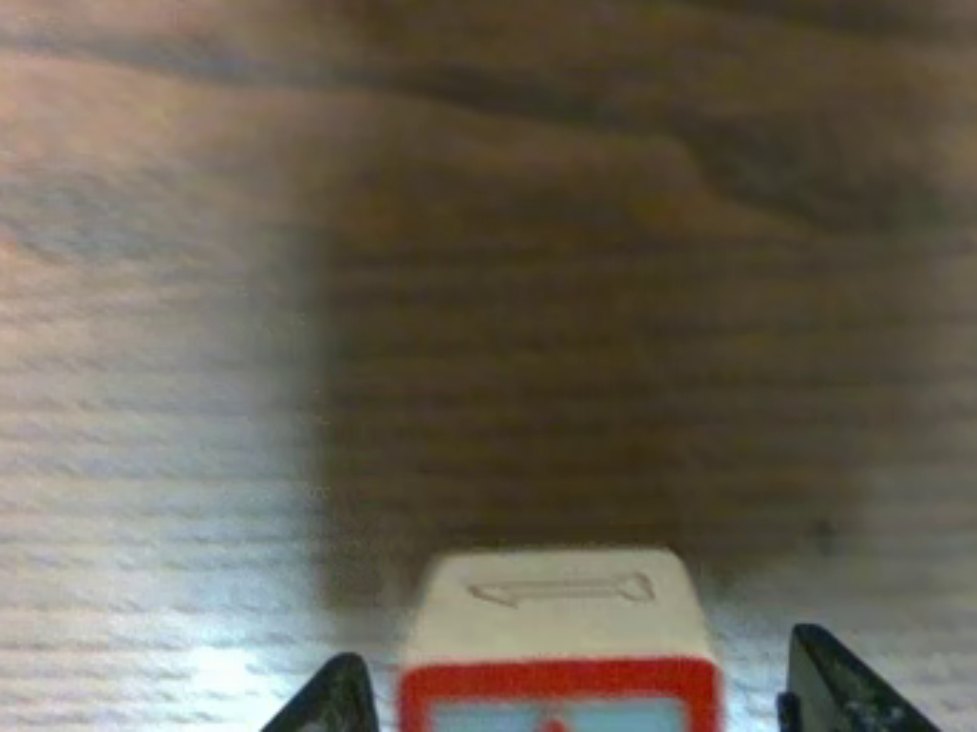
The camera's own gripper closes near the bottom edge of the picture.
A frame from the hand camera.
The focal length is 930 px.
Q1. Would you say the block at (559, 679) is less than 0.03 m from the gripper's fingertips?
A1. Yes.

